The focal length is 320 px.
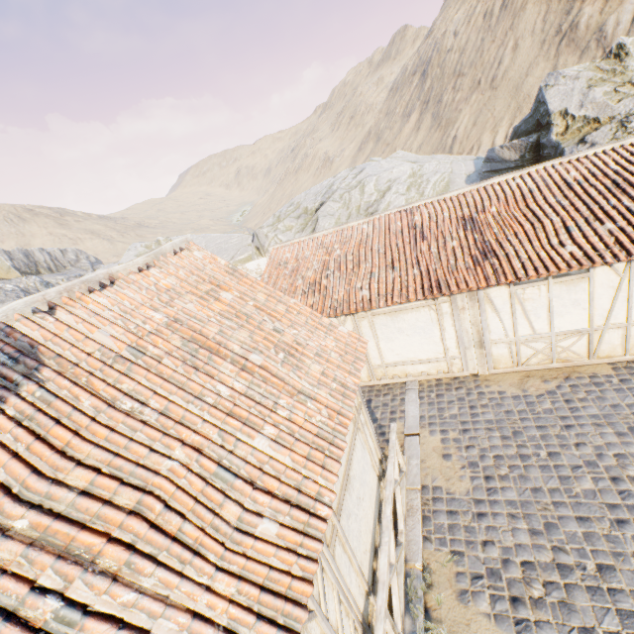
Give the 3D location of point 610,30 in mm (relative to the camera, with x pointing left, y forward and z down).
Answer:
(-24163, 26078, -23593)

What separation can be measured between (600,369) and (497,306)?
2865 millimetres

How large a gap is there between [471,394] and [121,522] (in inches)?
317

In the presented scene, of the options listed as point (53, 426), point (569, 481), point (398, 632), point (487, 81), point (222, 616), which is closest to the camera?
point (222, 616)

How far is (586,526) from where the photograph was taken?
16.7ft

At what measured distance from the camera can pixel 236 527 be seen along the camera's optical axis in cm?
303

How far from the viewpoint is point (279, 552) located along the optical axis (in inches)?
118

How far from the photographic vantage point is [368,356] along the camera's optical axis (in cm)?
959

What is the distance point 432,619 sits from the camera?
4707 mm

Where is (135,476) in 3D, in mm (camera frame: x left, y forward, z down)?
(1720, 3000, 1514)

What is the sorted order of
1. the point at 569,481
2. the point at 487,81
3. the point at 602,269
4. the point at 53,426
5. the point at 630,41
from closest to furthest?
the point at 53,426
the point at 569,481
the point at 602,269
the point at 630,41
the point at 487,81

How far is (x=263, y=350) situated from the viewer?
5008 mm

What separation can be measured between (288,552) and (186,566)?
91cm

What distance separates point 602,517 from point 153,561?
660 cm

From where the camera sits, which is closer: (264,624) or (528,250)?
(264,624)

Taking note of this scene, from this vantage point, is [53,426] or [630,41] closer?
[53,426]

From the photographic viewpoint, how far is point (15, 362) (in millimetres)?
3328

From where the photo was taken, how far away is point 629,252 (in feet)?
19.7

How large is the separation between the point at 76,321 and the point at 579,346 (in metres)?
10.3

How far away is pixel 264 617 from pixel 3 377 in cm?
333

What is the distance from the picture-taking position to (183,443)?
3393mm

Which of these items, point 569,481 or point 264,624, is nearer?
point 264,624

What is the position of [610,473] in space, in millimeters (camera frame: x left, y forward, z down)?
(-5244, 5660, 2786)
